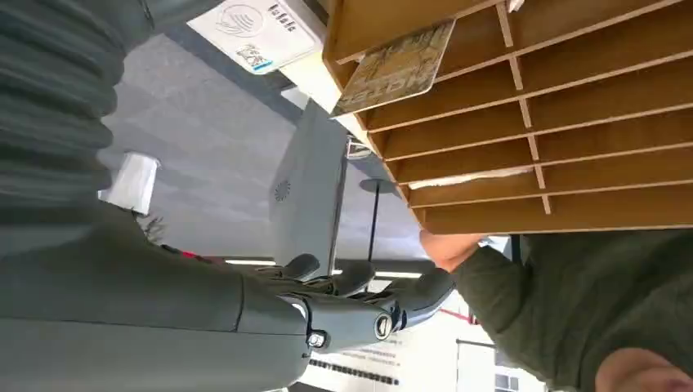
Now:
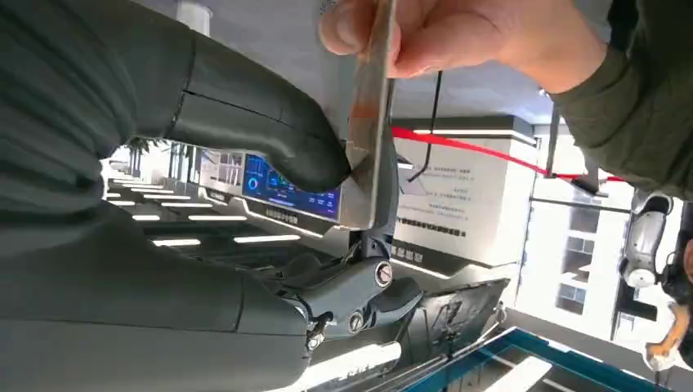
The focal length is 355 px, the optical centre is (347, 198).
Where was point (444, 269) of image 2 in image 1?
out of view
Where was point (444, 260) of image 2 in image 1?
out of view
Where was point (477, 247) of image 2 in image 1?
out of view
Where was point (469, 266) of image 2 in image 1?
out of view
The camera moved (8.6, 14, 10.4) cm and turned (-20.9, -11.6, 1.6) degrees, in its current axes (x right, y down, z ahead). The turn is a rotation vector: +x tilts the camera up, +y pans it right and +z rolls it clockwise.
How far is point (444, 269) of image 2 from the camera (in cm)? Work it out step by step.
In image 1: out of view, so can't triangulate
Depth ≈ 556.3 cm
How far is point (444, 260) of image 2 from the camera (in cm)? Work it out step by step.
In image 1: out of view, so can't triangulate
Depth ≈ 557.2 cm
